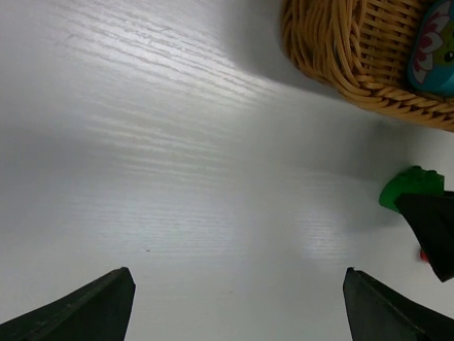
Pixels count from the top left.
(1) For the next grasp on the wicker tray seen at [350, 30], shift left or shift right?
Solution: right
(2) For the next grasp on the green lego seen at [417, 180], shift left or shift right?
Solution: right
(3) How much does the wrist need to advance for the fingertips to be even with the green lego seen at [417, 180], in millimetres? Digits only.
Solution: 171
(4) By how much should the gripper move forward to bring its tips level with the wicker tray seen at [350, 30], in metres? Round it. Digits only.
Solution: 0.11
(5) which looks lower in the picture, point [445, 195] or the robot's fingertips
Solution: the robot's fingertips
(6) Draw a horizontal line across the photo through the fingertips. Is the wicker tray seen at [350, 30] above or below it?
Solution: above
